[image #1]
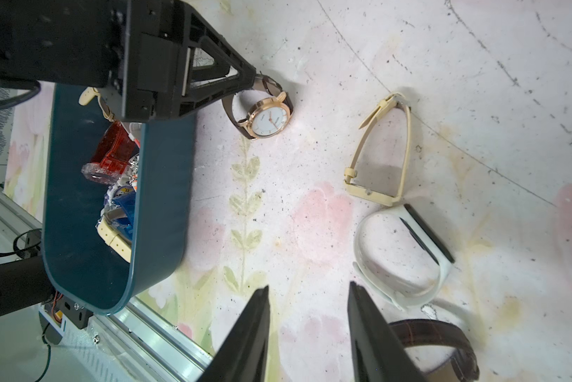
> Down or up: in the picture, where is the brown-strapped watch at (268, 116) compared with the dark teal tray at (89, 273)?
Up.
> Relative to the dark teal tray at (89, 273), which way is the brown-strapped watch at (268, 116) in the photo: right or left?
Right.
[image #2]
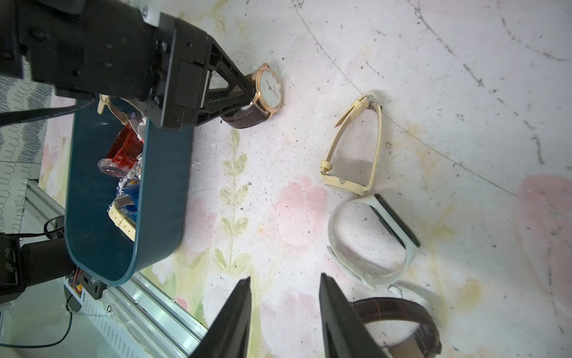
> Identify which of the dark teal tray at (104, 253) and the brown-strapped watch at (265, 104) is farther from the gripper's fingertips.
The dark teal tray.
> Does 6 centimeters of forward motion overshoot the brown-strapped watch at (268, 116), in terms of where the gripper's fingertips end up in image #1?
No.
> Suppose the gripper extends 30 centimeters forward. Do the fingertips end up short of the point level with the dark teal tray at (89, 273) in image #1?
No.
